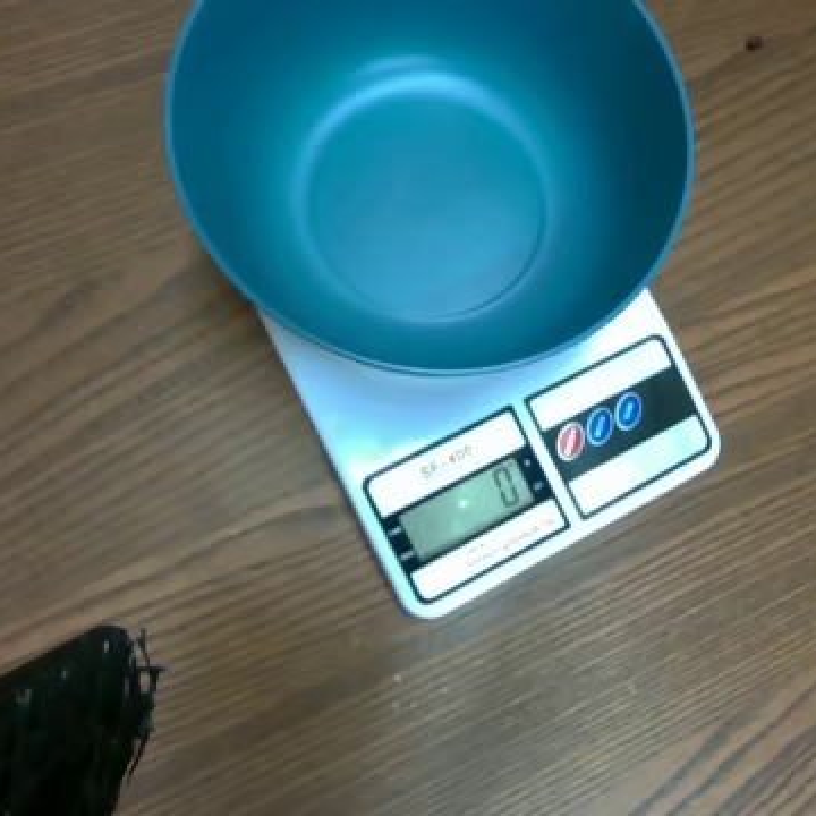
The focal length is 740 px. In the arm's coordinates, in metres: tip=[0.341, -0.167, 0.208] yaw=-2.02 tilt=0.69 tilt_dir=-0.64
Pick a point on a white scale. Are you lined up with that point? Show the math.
White scale: at (493, 463)
Going straight down, the gripper lands at: (419, 606)
Error right in the image ≈ 0.027 m
Error up in the image ≈ 0.056 m
Image right, in the arm's axes = (cos(yaw), sin(yaw)) = (cos(-2.02), sin(-2.02)) = (-0.434, -0.901)
Image up, in the arm's axes = (-sin(yaw), cos(yaw)) = (0.901, -0.434)
Move = error right × image right + error up × image up = 0.027 × (-0.434, -0.901) + 0.056 × (0.901, -0.434) = (0.039, -0.049) m
New position = tip + move = (0.341, -0.167) + (0.039, -0.049) = (0.380, -0.216) m
Distance to move = √(0.039² + (-0.049)²) = 0.063 m
Lined up (within 0.02 m)? 0.063 ≥ 0.02, so no
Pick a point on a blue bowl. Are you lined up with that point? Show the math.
Blue bowl: at (434, 146)
Going straight down, the gripper lands at: (419, 606)
Error right in the image ≈ -0.003 m
Error up in the image ≈ 0.181 m
Image right, in the arm's axes = (cos(yaw), sin(yaw)) = (cos(-2.02), sin(-2.02)) = (-0.434, -0.901)
Image up, in the arm's axes = (-sin(yaw), cos(yaw)) = (0.901, -0.434)
Move = error right × image right + error up × image up = -0.003 × (-0.434, -0.901) + 0.181 × (0.901, -0.434) = (0.164, -0.076) m
New position = tip + move = (0.341, -0.167) + (0.164, -0.076) = (0.505, -0.243) m
Distance to move = √(0.164² + (-0.076)²) = 0.181 m
Lined up (within 0.02 m)? 0.181 ≥ 0.02, so no
